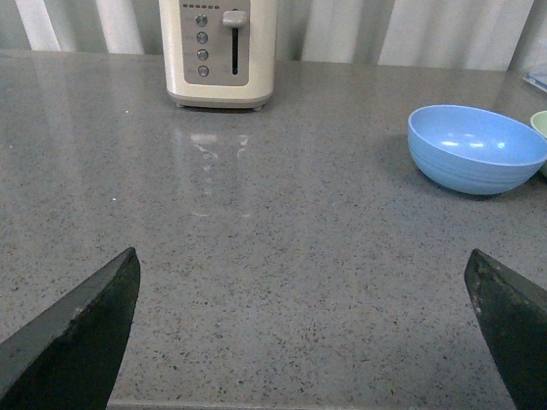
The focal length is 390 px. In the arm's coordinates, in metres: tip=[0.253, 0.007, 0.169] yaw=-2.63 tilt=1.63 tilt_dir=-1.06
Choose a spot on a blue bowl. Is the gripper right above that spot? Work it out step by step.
Blue bowl: pixel (503, 155)
Spot straight below the gripper: below the image
Gap right in the image ≈ 0.255 m
Gap up in the image ≈ 0.304 m
Image right, in the arm's axes = (cos(yaw), sin(yaw)) = (cos(-2.63), sin(-2.63)) = (-0.872, -0.490)
Image up, in the arm's axes = (-sin(yaw), cos(yaw)) = (0.490, -0.872)
Move = gap right · image right + gap up · image up = 0.255 · (-0.872, -0.490) + 0.304 · (0.490, -0.872) = (-0.073, -0.390) m
Goal = tip + move = (0.253, 0.007) + (-0.073, -0.390) = (0.180, -0.383) m
Length of the move = √((-0.073)² + (-0.390)²) = 0.397 m
Lined up (within 0.02 m)? 0.397 ≥ 0.02, so no
